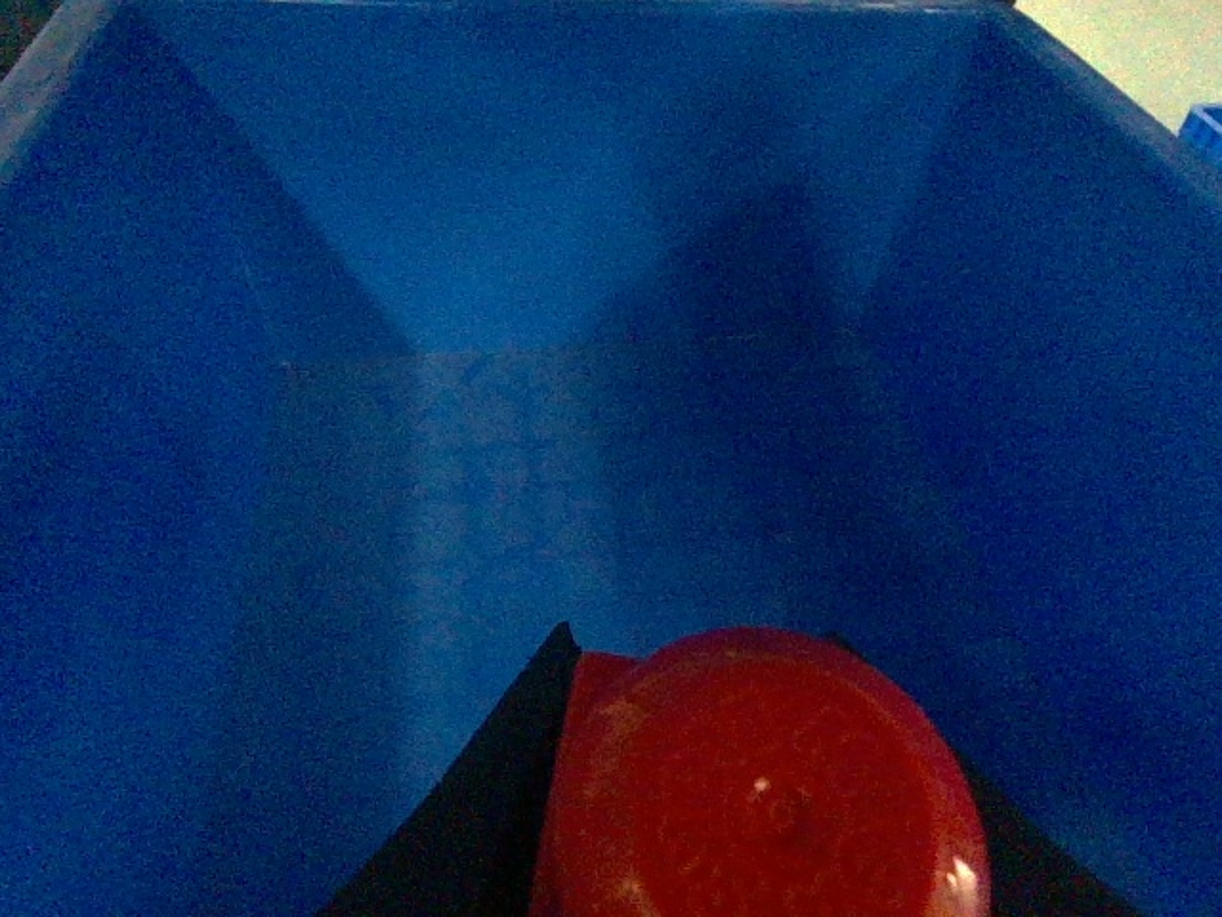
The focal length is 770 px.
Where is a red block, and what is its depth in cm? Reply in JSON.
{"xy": [766, 774], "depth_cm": 6.2}
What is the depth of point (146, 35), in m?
0.263
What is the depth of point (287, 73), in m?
0.286
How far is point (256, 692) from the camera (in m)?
0.284
